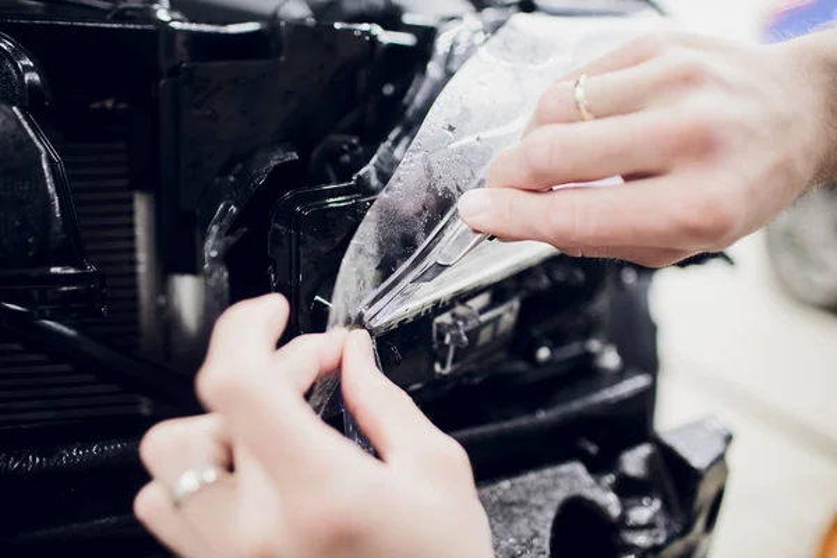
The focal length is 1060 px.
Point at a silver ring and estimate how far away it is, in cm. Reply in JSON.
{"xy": [193, 483], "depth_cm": 38.4}
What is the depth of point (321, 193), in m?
0.499
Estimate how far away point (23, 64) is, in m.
0.456
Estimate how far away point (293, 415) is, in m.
0.356
